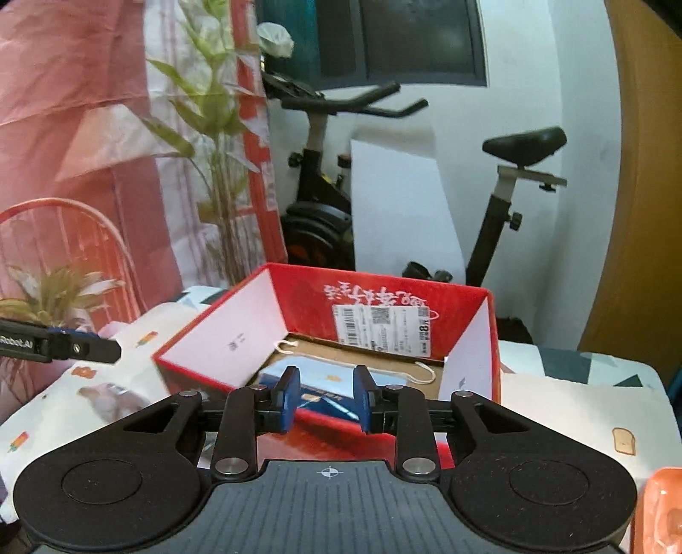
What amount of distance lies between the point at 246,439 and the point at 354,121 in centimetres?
126.2

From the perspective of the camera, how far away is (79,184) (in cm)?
41.5

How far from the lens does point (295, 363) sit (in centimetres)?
44.2

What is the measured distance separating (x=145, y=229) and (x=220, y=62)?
0.468 metres

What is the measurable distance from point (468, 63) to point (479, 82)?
139 mm

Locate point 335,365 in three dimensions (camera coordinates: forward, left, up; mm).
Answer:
(435, -13, -93)

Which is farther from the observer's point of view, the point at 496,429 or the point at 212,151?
the point at 212,151

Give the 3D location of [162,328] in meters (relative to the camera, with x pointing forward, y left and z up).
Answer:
(0.562, 0.318, -0.058)

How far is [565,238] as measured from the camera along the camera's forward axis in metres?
0.797

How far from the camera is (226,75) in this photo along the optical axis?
2.108 ft

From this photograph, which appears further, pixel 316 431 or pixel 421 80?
pixel 421 80

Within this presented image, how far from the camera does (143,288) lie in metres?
0.605

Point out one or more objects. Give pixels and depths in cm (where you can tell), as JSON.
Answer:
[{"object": "table", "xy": [554, 405], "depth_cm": 32.4}, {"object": "light-blue pack", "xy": [337, 377]}, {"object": "open red box", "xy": [384, 298], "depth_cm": 40.4}]

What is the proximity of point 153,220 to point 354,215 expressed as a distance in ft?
1.806

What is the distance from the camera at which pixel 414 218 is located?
0.932 metres

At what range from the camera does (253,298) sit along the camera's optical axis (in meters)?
0.427

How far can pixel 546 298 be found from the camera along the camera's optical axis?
973mm
